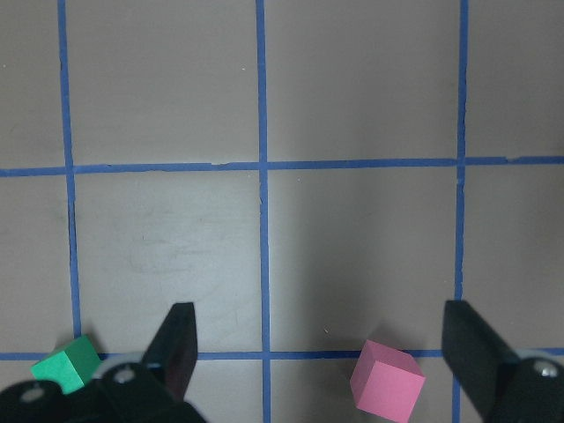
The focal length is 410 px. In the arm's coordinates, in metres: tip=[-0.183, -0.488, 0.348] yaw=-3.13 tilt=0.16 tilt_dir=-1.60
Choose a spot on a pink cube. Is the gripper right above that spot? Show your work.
Pink cube: at (389, 379)
Spot straight below the gripper: (303, 227)
Error right in the image ~ 0.091 m
Error up in the image ~ -0.166 m
Image right, in the arm's axes = (cos(yaw), sin(yaw)) = (cos(-3.13), sin(-3.13)) = (-1.000, -0.012)
Image up, in the arm's axes = (-sin(yaw), cos(yaw)) = (0.012, -1.000)
Move = error right * image right + error up * image up = 0.091 * (-1.000, -0.012) + (-0.166) * (0.012, -1.000) = (-0.093, 0.165) m
Target = tip + move = (-0.183, -0.488) + (-0.093, 0.165) = (-0.276, -0.323) m
Length of the move = sqrt((-0.093)**2 + 0.165**2) = 0.189 m
Lined up (within 0.02 m)? 0.189 >= 0.02, so no
